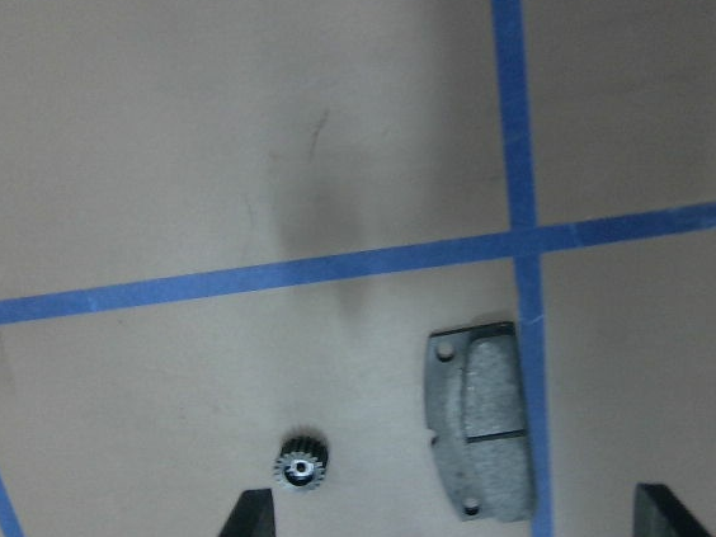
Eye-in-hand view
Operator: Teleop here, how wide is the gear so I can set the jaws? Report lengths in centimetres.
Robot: 2 centimetres
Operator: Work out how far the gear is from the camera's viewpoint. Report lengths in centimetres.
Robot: 25 centimetres
